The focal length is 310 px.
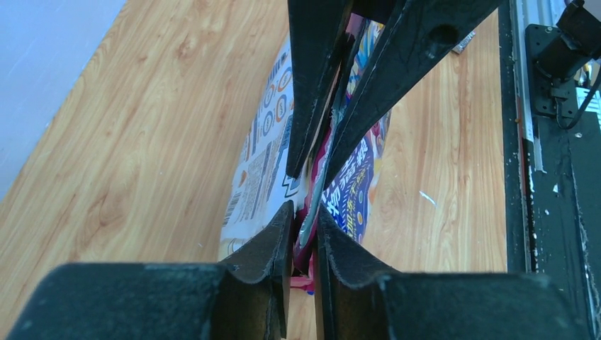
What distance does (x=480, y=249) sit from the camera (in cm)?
41.6

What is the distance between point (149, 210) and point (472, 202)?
46.0cm

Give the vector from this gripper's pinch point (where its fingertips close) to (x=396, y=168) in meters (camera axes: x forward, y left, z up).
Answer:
(0.310, -0.137, 0.023)

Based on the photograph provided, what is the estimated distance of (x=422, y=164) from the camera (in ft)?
1.517

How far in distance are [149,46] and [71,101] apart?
158 millimetres

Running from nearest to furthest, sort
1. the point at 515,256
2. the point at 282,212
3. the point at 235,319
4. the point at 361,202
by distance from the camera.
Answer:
the point at 235,319 → the point at 282,212 → the point at 361,202 → the point at 515,256

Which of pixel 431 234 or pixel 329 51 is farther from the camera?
pixel 431 234

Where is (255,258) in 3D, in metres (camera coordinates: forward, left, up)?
(0.083, 0.014, -0.023)

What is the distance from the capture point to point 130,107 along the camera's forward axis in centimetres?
49.1

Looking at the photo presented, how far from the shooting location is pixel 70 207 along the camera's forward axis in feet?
1.399

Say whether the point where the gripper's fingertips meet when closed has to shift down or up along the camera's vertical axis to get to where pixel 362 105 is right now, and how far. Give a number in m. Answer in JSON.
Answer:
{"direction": "up", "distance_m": 0.040}

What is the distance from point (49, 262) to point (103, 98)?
0.848ft

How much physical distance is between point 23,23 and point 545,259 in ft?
2.557

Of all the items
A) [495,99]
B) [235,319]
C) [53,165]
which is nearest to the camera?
[235,319]

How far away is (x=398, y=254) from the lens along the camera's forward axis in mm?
411

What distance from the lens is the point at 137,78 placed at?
51.2 cm

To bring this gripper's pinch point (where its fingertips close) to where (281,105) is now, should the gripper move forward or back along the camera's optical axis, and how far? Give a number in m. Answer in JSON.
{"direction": "forward", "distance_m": 0.115}

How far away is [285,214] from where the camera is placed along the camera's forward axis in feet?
0.415

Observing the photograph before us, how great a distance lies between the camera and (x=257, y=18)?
57.0 centimetres

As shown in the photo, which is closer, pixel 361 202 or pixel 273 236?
pixel 273 236

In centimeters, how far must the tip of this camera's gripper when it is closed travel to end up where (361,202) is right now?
13.2

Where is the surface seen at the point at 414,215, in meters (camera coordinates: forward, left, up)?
(0.432, -0.154, -0.061)

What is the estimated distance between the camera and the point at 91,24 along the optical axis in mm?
517

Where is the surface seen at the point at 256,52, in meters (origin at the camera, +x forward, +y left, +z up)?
(0.539, 0.087, 0.212)

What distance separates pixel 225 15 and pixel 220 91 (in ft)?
0.575

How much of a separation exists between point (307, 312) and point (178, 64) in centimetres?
45.0

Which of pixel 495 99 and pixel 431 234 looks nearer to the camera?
pixel 431 234
